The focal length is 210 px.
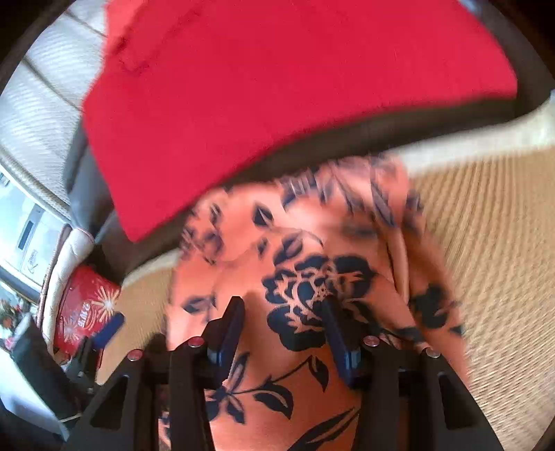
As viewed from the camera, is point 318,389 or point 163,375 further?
point 318,389

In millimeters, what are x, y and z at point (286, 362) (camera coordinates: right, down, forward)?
(3, 61, 98)

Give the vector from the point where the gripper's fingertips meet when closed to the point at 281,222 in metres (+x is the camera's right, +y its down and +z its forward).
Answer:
(-0.001, -0.051, 0.014)

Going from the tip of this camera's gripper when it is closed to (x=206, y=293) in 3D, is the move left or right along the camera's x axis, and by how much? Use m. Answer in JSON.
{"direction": "left", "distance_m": 0.054}

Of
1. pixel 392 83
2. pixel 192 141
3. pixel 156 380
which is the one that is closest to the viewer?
pixel 156 380

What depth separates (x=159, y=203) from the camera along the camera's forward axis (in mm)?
379

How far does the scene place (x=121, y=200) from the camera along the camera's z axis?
40.2 cm

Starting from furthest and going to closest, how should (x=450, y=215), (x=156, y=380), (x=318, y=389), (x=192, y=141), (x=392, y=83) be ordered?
(x=192, y=141) > (x=392, y=83) > (x=450, y=215) > (x=318, y=389) > (x=156, y=380)

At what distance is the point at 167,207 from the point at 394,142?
40.8 centimetres

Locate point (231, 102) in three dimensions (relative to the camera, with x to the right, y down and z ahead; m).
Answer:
(-0.072, -0.207, 0.255)

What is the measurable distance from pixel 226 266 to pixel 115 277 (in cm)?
70.1

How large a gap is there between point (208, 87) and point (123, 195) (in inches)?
12.75

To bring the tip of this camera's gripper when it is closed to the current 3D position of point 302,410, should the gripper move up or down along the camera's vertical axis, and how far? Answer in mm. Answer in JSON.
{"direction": "down", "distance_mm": 44}

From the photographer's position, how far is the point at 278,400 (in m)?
0.086

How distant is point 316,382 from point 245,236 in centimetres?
10.7

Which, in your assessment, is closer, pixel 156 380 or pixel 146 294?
pixel 156 380

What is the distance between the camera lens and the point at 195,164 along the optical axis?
0.320 m

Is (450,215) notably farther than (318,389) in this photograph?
Yes

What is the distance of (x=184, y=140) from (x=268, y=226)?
0.272 meters

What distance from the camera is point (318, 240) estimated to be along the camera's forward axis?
12.6 centimetres

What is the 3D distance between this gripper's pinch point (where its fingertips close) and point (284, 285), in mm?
16

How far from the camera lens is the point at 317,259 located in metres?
0.120

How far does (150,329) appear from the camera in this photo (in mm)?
308

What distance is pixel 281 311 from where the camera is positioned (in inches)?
4.48

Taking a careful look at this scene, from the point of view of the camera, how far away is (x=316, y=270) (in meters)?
0.117

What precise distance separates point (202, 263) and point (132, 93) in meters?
0.429

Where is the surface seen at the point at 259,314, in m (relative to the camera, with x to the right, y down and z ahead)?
(-0.012, 0.040, 0.117)
